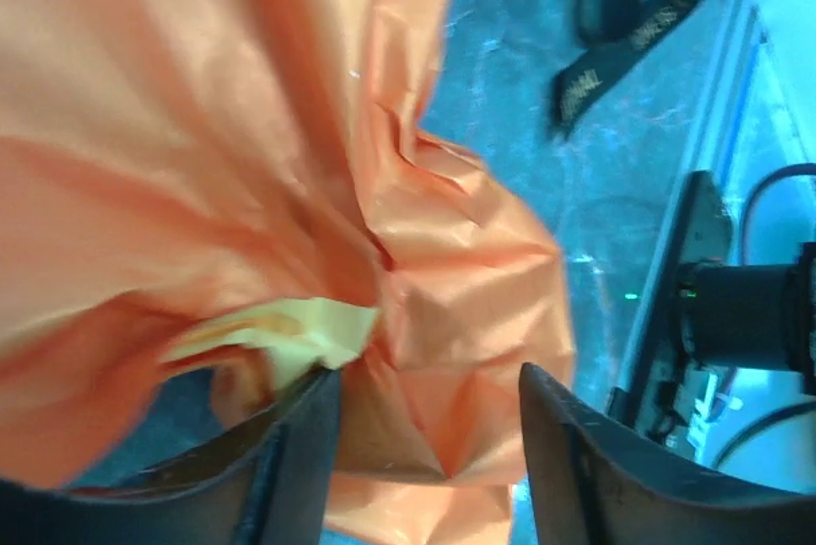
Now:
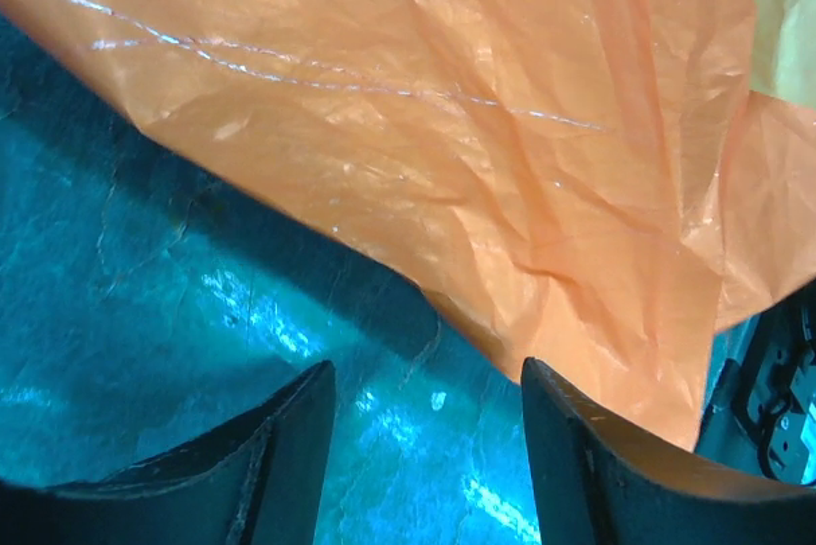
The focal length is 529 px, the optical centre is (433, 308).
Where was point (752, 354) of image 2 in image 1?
[638, 378]
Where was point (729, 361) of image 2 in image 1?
[616, 389]
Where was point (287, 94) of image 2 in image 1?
out of view
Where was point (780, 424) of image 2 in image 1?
[666, 443]
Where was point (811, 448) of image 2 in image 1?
[697, 446]
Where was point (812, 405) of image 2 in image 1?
[697, 406]
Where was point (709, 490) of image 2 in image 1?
on the gripper
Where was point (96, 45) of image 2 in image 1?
out of view
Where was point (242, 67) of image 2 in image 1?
out of view
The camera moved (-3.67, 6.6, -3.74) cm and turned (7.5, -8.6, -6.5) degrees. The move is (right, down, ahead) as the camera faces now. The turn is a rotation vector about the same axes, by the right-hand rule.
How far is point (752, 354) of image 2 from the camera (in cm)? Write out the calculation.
In image 1: (638, 378)
Lens distortion: small
Without the rotation = (638, 378) rotated by (-7.5, 8.6, 6.5) degrees = (729, 489)
Shift in y = 489 − 354 = 135 px
Pixels from centre = 489 − 308 = 181 px
Depth = (focal length × move down − pixels from centre × move ahead) ÷ shift = (529 × 6.6 − 181 × (-3.74)) ÷ 135 = (3491.4 − (-676.94)) ÷ 135 = 4168.34 ÷ 135 = 30.9 cm
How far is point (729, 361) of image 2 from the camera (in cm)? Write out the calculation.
In image 1: (616, 389)
Lens distortion: small
Without the rotation = (616, 389) rotated by (-7.5, 8.6, 6.5) degrees = (703, 497)
Shift in y = 497 − 361 = 136 px
Pixels from centre = 497 − 308 = 189 px
Depth = (focal length × move down − pixels from centre × move ahead) ÷ shift = (529 × 6.6 − 189 × (-3.74)) ÷ 136 = (3491.4 − (-706.86)) ÷ 136 = 4198.26 ÷ 136 = 30.9 cm
